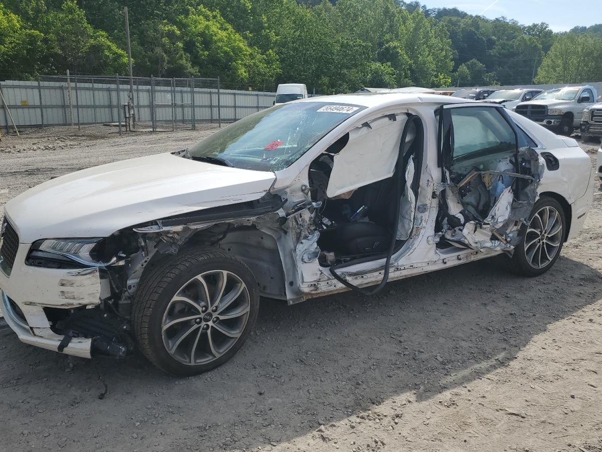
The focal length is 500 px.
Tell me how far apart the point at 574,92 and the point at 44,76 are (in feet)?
75.9

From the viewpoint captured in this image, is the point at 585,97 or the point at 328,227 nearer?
the point at 328,227

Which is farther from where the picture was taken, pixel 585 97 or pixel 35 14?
pixel 35 14

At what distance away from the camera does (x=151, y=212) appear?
2.99 m

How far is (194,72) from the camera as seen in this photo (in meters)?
39.7

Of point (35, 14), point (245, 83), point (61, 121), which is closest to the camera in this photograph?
point (61, 121)

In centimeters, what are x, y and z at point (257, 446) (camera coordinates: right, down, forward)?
(-23, 118, 268)

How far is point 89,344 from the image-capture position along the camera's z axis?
294cm

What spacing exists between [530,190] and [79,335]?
157 inches

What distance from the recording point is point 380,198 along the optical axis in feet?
14.3

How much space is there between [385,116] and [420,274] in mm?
1482

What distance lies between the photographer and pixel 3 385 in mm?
3114

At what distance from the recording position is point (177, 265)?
306cm

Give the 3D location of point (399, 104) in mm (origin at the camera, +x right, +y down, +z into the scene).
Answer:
(790, -979, 4026)

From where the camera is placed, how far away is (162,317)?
3014 millimetres

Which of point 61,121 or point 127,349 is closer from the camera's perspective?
point 127,349

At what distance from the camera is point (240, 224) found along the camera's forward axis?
3.45 m

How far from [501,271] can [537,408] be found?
2.39 metres

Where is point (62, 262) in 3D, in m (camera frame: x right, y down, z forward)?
(-1.40, 0.21, 2.90)

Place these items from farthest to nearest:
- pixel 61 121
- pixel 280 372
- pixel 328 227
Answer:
pixel 61 121 > pixel 328 227 > pixel 280 372

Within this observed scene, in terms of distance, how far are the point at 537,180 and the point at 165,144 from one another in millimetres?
14829

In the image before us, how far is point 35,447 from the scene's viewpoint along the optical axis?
260 centimetres

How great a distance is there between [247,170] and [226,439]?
1797 mm
